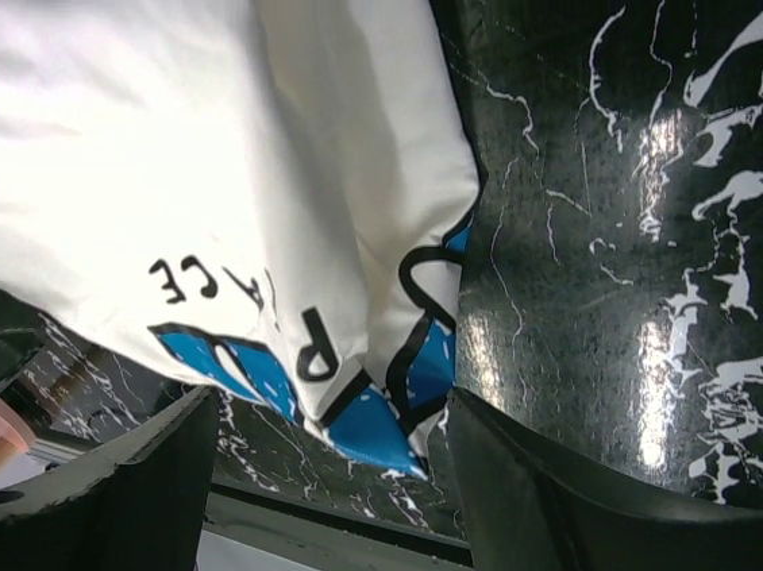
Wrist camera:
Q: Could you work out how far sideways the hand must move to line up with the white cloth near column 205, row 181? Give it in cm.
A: left 4.5
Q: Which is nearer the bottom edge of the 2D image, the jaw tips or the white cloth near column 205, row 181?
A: The jaw tips.
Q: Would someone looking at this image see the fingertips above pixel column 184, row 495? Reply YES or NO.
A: YES.
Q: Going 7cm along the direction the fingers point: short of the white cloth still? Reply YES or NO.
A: YES.
